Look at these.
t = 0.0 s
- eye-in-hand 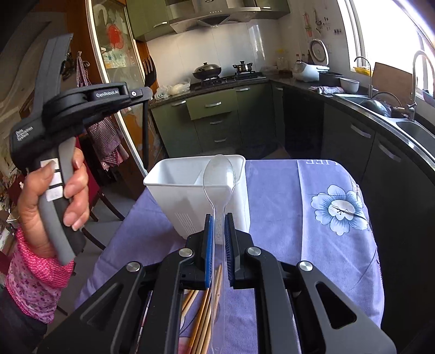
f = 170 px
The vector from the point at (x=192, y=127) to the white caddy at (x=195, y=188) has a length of 1.606 meters.
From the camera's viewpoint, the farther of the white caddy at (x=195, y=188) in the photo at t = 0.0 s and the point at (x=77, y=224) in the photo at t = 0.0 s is the white caddy at (x=195, y=188) in the photo at t = 0.0 s.
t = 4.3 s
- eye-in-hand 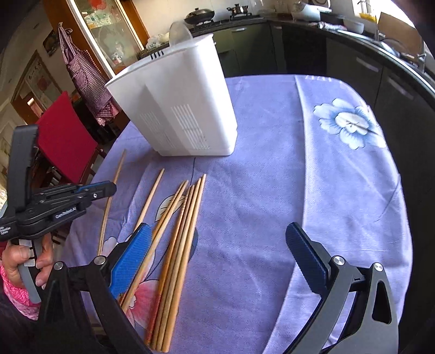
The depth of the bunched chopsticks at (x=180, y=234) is 0.187 meters.
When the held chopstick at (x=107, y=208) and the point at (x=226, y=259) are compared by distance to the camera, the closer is the point at (x=226, y=259).
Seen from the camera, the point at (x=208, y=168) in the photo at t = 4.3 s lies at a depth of 0.233 meters.
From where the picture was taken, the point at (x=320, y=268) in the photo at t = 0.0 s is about 0.208 meters away.
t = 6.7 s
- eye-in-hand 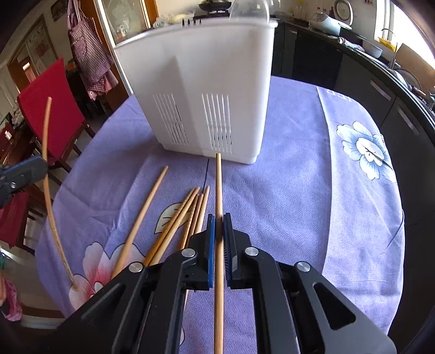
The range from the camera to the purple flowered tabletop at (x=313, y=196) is 0.169 meters.
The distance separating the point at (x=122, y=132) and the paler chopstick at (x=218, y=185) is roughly 0.235 meters.
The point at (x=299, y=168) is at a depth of 0.190 meters.
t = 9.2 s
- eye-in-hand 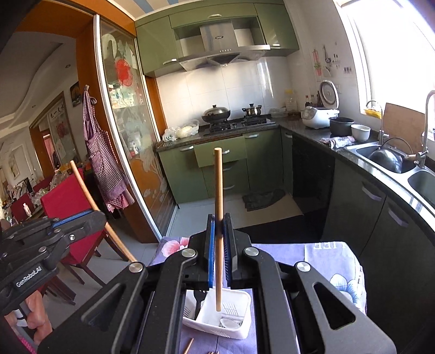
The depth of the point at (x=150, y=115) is 1.614 meters.
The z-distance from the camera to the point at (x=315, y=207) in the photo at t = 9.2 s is 1.076 meters.
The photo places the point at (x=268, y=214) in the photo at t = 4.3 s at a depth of 0.175 meters.
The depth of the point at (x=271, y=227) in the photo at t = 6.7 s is 0.158 meters.
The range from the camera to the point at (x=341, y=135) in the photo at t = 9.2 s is 0.855 meters.
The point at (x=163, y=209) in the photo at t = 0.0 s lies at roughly 0.260 meters from the camera.
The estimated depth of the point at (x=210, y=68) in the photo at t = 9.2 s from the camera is 1.727 meters.
